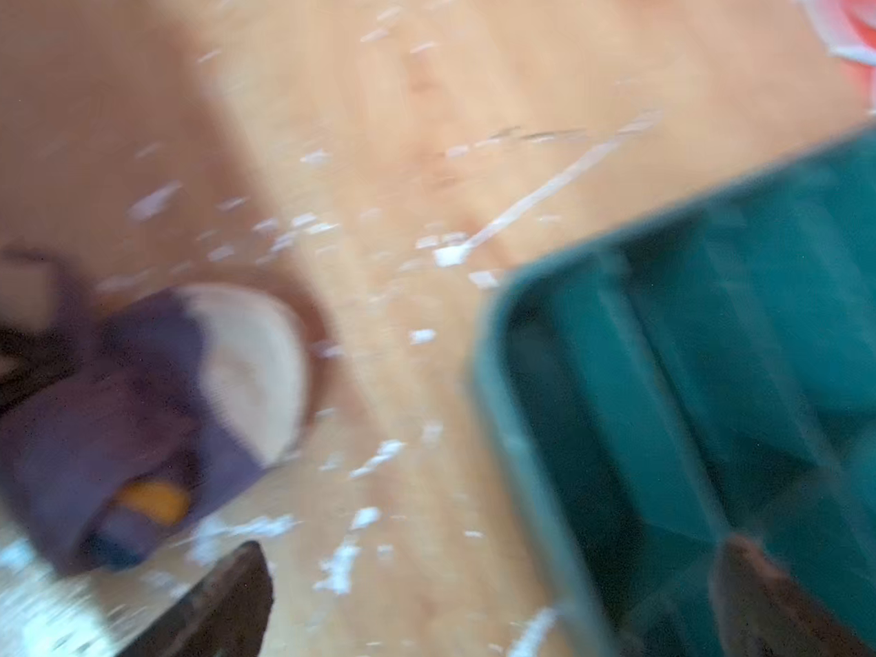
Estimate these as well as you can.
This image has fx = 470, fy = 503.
The dark green divided tray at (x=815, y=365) lies ahead of the gripper tips, along the gripper axis, by 139 mm.
Seen from the wrist camera, the dark green divided tray is offset from the fingertips by 170 mm to the right.
